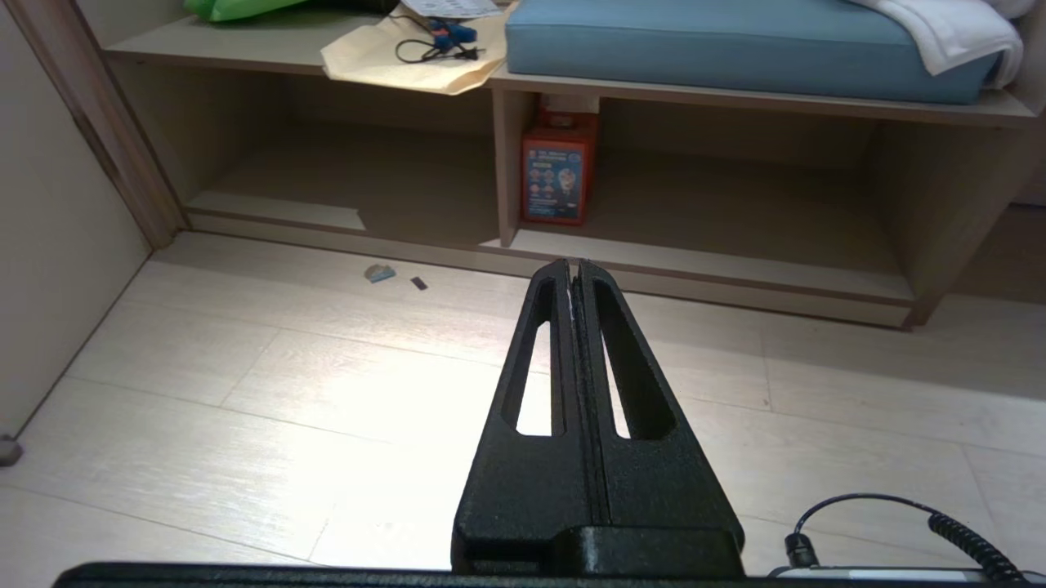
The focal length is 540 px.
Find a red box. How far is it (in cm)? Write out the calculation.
Position in the image: (557, 145)
Edges: (554, 222), (561, 114)
Size in pixels = √((561 − 554)² + (222 − 114)²) = 108 px
Physical size ≈ 22.5 cm
Depth = focal length × physical size / size in pixels = 540 × 22.5 / 108 = 112.5 cm
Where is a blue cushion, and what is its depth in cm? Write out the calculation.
Position in the image: (822, 47)
Edges: (507, 25), (995, 58)
Size in pixels = √((995 − 507)² + (58 − 25)²) = 489 px
Physical size ≈ 69.6 cm
Depth = focal length × physical size / size in pixels = 540 × 69.6 / 489 = 76.9 cm
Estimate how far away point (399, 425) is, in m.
0.887
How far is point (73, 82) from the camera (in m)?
0.996
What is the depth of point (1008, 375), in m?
0.950
